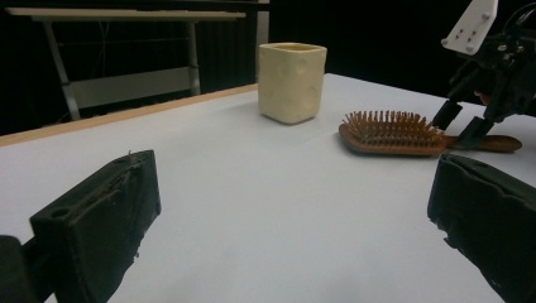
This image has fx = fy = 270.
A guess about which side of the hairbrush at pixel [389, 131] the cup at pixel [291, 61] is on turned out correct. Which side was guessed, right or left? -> Left.
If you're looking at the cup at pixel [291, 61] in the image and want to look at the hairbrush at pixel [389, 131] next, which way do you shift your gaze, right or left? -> Right.
